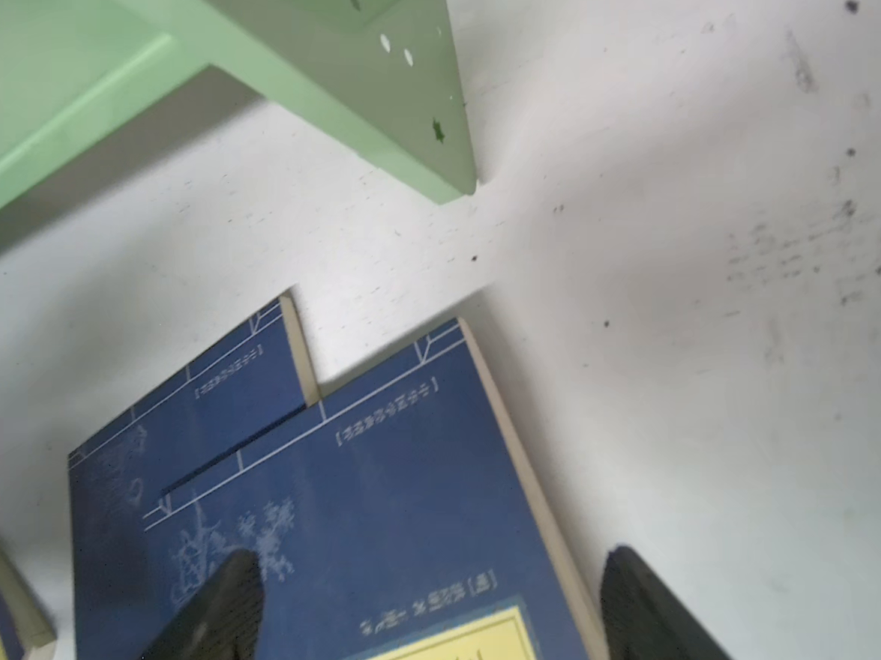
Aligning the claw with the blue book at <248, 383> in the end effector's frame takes 86 mm left and 54 mm down.
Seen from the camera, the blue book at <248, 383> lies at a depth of 234 mm.
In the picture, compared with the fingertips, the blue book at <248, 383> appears higher.
